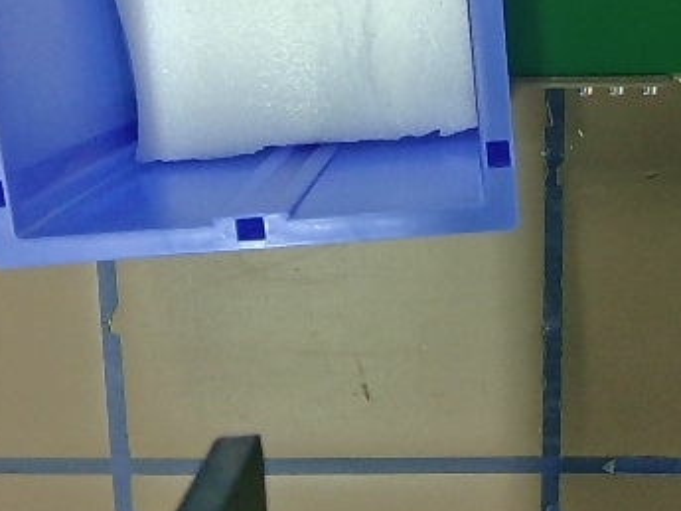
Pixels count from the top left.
Q: Is 50 centimetres more than the distance from the fingertips to the blue plastic bin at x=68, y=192? Write 1 for yes and 0 for no.
A: 1
